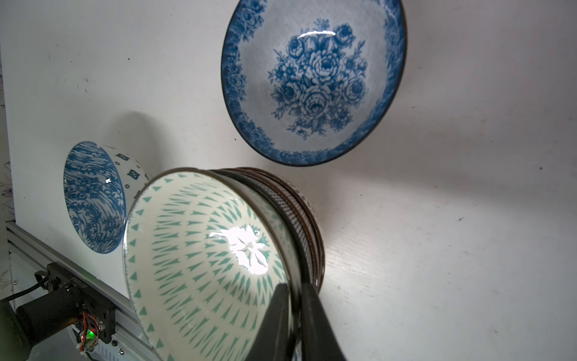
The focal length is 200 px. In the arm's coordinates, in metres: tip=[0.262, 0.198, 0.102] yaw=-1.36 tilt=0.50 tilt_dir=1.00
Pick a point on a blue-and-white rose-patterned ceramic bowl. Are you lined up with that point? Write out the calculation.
Blue-and-white rose-patterned ceramic bowl: at (313, 64)
Where the gripper would land: (329, 227)
Error right in the picture ≈ -0.015 m
Error up in the picture ≈ 0.128 m
Picture right, in the arm's axes = (cos(yaw), sin(yaw)) = (cos(-1.36), sin(-1.36)) = (0.209, -0.978)
Picture up, in the arm's axes = (-sin(yaw), cos(yaw)) = (0.978, 0.209)
Move = error right × picture right + error up × picture up = -0.015 × (0.209, -0.978) + 0.128 × (0.978, 0.209) = (0.122, 0.041) m
Goal = tip + move = (0.262, 0.198) + (0.122, 0.041) = (0.384, 0.239) m
Distance to move = √(0.122² + 0.041²) = 0.129 m
Lined up (within 0.02 m)? 0.129 ≥ 0.02, so no
